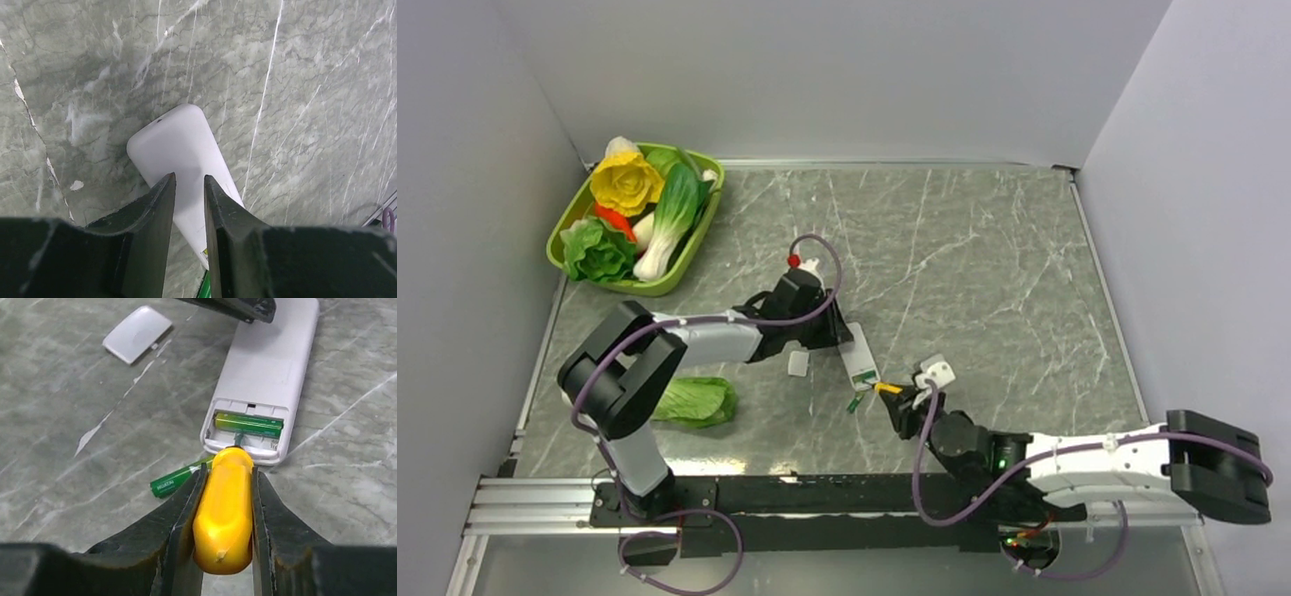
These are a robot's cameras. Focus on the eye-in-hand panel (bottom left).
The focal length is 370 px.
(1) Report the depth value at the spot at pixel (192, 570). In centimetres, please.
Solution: 10 cm
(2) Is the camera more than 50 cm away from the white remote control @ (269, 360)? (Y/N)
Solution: N
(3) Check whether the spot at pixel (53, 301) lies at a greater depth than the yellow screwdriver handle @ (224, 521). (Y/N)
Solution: Y
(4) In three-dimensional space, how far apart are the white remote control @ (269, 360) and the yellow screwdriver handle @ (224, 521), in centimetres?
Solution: 16 cm
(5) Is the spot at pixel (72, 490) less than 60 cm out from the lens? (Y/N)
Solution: Y
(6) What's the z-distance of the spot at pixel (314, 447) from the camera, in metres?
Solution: 0.23 m
